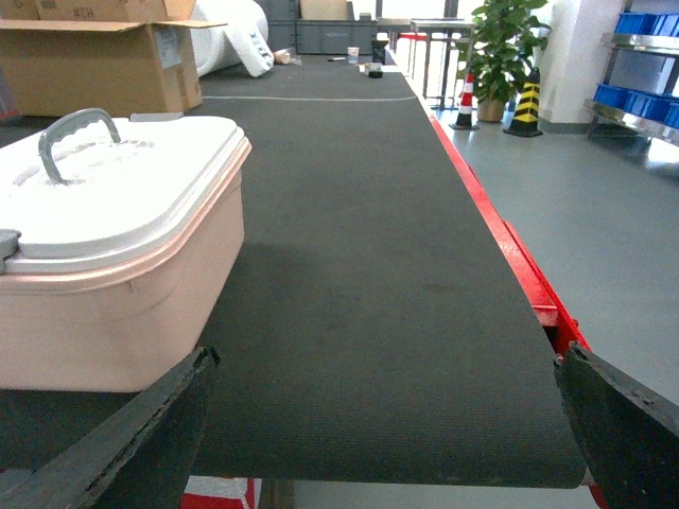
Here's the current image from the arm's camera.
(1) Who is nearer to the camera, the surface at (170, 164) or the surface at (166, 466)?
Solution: surface at (166, 466)
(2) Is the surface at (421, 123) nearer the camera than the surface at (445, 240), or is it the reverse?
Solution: surface at (445, 240)
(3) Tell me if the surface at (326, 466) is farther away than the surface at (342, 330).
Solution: nope
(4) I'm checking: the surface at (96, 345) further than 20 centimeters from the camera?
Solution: yep
